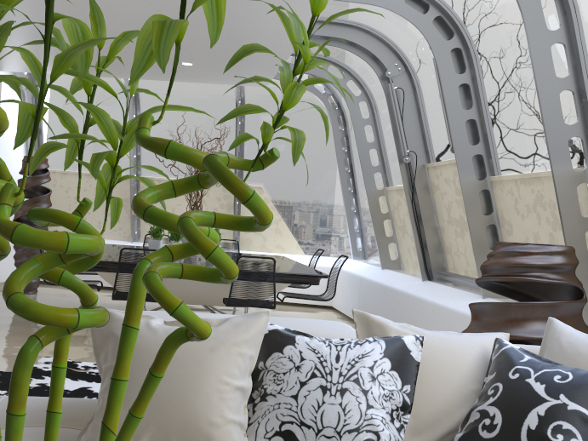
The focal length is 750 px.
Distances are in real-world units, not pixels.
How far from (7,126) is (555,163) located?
4.37 metres

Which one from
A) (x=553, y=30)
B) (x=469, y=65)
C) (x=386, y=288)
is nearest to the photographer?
(x=553, y=30)

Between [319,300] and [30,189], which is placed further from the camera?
[30,189]

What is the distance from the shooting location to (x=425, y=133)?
301 inches

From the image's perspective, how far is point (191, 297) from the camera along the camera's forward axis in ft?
24.7

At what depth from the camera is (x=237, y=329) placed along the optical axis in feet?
7.78

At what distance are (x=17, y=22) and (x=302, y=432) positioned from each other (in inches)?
239

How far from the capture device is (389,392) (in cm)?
232

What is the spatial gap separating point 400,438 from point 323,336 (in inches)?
24.4

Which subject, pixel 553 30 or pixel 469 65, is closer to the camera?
pixel 553 30

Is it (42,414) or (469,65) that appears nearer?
(42,414)

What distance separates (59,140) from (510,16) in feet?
25.5

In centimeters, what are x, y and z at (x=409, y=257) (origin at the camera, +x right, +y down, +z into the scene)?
(137, 44, 895)

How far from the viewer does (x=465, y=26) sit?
611cm

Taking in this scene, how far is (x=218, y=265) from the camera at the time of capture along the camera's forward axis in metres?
0.74

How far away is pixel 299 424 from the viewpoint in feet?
7.33

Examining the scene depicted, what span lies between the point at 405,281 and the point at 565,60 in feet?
12.0

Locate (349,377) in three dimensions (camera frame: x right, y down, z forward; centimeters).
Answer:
(17, 48, 230)

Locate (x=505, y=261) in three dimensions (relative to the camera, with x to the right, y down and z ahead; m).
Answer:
(1.09, 0.21, 3.89)

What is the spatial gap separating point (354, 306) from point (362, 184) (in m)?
1.97

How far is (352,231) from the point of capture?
1106cm

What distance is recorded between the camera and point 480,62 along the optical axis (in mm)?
6124

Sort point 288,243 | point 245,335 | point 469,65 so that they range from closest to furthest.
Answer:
point 245,335, point 469,65, point 288,243
